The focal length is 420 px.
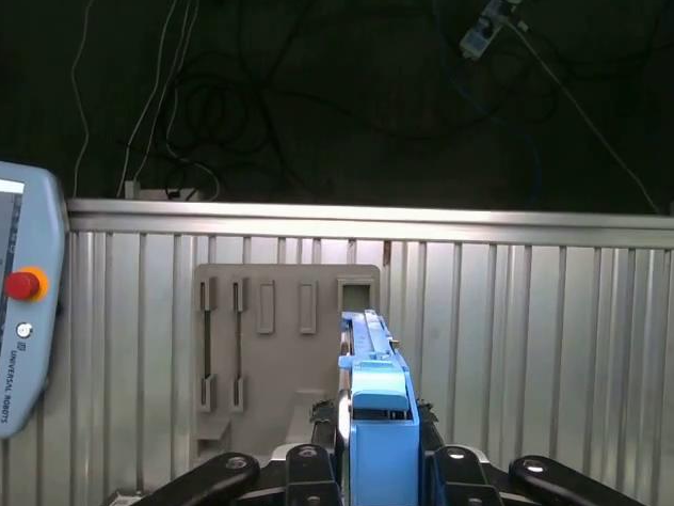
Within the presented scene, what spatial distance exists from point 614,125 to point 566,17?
0.36 metres

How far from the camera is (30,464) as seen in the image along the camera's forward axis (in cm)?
48.4

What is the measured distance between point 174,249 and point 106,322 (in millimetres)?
117

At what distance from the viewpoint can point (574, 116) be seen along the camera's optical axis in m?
1.28

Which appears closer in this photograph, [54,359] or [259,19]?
[54,359]

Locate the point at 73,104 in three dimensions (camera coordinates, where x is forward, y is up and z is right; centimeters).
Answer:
(133.1, 47.2, -83.8)

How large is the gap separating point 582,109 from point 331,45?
78.9cm

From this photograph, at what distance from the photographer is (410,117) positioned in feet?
4.21

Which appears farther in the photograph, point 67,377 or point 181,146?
point 181,146

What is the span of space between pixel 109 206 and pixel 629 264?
596mm

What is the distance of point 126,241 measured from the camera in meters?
0.48

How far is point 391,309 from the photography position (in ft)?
1.56

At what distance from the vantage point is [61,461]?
0.48 meters

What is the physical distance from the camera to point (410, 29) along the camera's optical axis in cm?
127.0

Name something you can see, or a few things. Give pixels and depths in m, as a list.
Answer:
- disk [376, 426]: 0.124 m

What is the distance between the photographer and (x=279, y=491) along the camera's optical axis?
9.9 centimetres

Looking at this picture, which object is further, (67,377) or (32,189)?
(67,377)

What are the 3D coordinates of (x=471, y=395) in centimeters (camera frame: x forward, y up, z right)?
(47.6, -16.2, 15.4)
